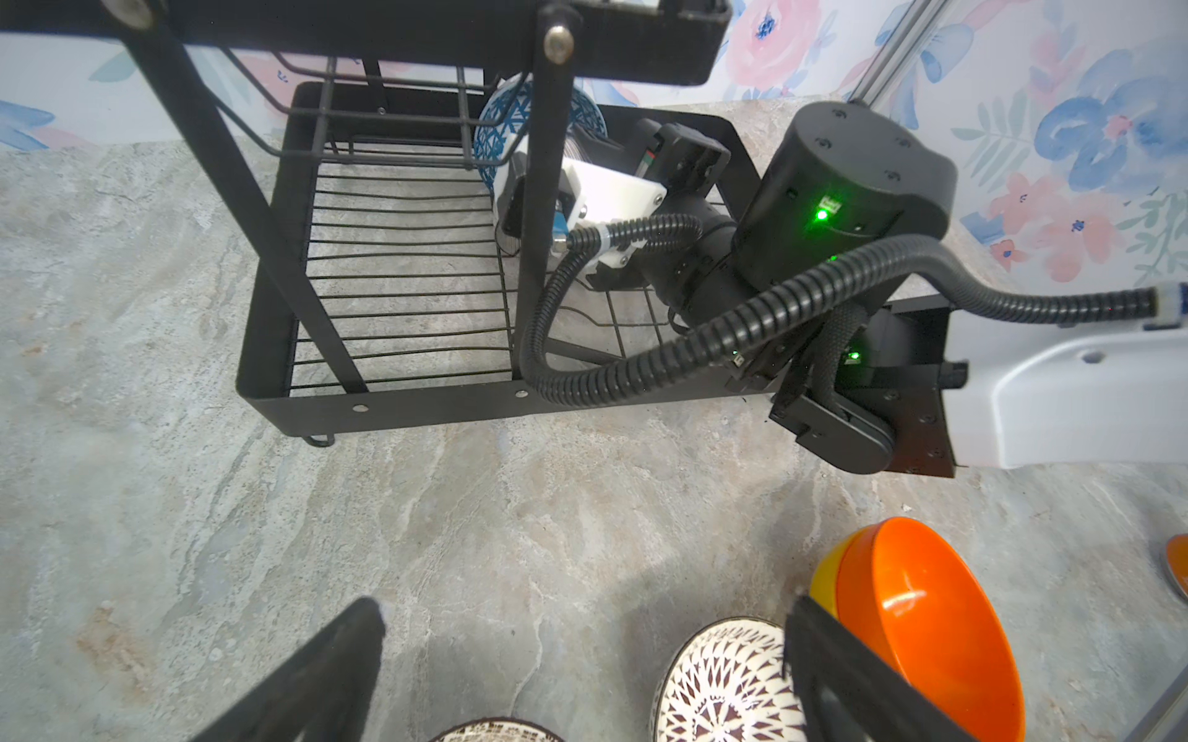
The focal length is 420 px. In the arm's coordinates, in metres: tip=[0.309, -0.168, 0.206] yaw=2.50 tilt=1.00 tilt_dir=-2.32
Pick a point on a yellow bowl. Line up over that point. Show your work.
Yellow bowl: at (835, 554)
Where the gripper would land: (527, 633)
Offset right in the image ≈ 0.194 m
Offset up in the image ≈ 0.040 m
Image right, in the arm's axes = (cos(yaw), sin(yaw)) = (cos(2.50), sin(2.50)) = (-0.801, 0.598)
Image up, in the arm's axes = (-sin(yaw), cos(yaw)) = (-0.598, -0.801)
Move = offset right × image right + offset up × image up = 0.194 × (-0.801, 0.598) + 0.040 × (-0.598, -0.801) = (-0.179, 0.084) m
New position = tip + move = (0.309, -0.168) + (-0.179, 0.084) = (0.130, -0.084) m
Length of the move = √((-0.179)² + 0.084²) = 0.198 m
Lined up before the move (within 0.02 m)? 0.198 ≥ 0.02, so no
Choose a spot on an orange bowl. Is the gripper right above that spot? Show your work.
Orange bowl: at (913, 604)
Where the gripper would land: (527, 633)
Offset right in the image ≈ 0.252 m
Offset up in the image ≈ 0.014 m
Image right, in the arm's axes = (cos(yaw), sin(yaw)) = (cos(2.50), sin(2.50)) = (-0.801, 0.598)
Image up, in the arm's axes = (-sin(yaw), cos(yaw)) = (-0.598, -0.801)
Move = offset right × image right + offset up × image up = 0.252 × (-0.801, 0.598) + 0.014 × (-0.598, -0.801) = (-0.210, 0.139) m
New position = tip + move = (0.309, -0.168) + (-0.210, 0.139) = (0.099, -0.029) m
Length of the move = √((-0.210)² + 0.139²) = 0.252 m
Lined up (within 0.02 m)? 0.252 ≥ 0.02, so no
